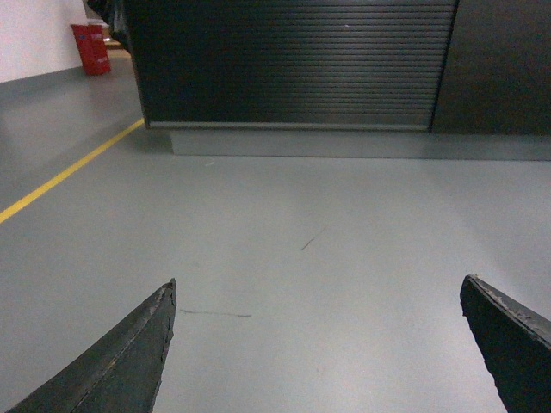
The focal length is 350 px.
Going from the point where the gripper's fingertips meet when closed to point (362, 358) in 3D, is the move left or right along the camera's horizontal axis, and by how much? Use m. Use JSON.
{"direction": "right", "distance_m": 0.166}

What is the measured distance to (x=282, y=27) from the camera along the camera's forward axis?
1.398 m

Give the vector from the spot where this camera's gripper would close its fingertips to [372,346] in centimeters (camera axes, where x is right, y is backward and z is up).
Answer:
(19.5, -67.6, -27.9)

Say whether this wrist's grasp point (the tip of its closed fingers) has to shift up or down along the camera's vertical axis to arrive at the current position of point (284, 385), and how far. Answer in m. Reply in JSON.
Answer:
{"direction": "down", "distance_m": 0.328}

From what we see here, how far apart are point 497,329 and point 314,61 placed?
1.531m

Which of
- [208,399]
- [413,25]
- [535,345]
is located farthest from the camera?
[413,25]

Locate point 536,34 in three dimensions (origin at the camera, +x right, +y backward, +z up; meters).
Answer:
(0.988, -1.336, 0.693)

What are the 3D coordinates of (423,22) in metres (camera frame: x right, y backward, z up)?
(0.557, -1.354, 0.753)

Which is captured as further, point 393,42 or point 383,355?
point 393,42

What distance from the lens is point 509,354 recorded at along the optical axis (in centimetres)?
7.8

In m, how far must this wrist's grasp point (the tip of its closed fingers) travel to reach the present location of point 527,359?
0.052

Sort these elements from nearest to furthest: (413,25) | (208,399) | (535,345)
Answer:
(535,345) < (208,399) < (413,25)

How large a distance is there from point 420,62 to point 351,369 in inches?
49.53

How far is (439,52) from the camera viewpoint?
55.15 inches

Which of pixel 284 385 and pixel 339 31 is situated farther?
pixel 339 31

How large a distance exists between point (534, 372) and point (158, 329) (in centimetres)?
8.5

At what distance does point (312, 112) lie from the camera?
156.1cm

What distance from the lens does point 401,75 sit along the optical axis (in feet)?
4.768

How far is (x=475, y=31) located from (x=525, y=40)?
198 millimetres

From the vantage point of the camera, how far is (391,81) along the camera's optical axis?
1.468m

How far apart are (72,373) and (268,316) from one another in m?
0.815

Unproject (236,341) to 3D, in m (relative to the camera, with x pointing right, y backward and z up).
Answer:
(-0.104, -0.790, -0.294)

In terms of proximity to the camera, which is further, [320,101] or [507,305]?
[320,101]

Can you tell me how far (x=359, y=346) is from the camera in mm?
778

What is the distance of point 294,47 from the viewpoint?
56.43 inches

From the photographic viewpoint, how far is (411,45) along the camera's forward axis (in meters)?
1.395
